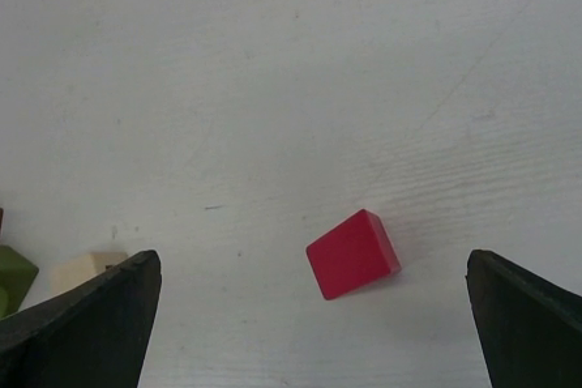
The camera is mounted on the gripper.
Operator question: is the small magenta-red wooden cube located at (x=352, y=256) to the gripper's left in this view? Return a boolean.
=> false
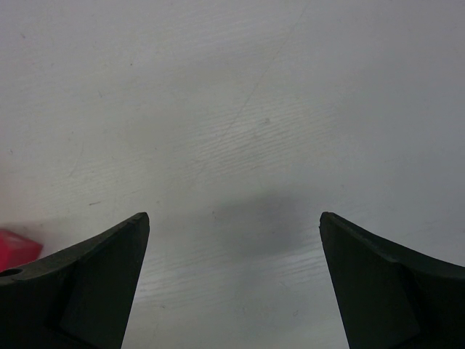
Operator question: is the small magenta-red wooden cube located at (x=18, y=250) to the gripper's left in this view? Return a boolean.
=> true
